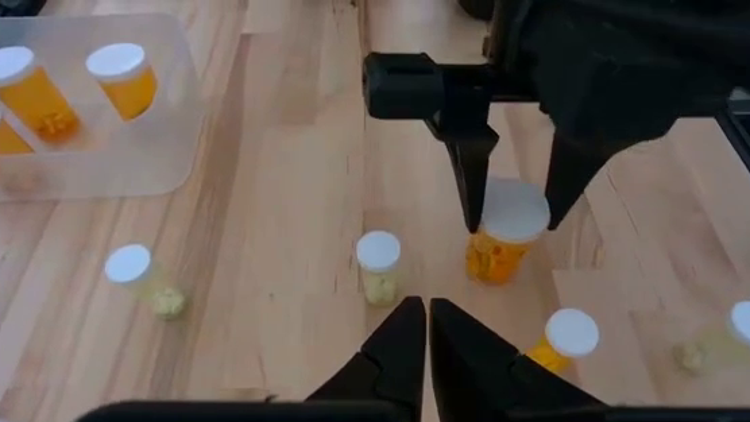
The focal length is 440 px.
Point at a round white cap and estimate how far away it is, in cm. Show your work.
Location: (379, 248)
Opposite edges: (356, 251), (399, 251)
Apparent size = 399 − 356 = 43 px
Physical size ≈ 2.6 cm
Depth = focal length × physical size / apparent size = 440 × 2.6 / 43 = 26.6 cm
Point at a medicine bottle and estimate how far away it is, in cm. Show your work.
Location: (10, 74)
Opposite edges: (12, 112), (46, 74)
Apparent size = √((46 − 12)² + (112 − 74)²) = 51 px
Physical size ≈ 4.2 cm
Depth = focal length × physical size / apparent size = 440 × 4.2 / 51 = 36.2 cm
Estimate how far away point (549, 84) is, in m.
0.18
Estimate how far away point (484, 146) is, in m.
0.22
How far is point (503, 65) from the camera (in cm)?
20.5
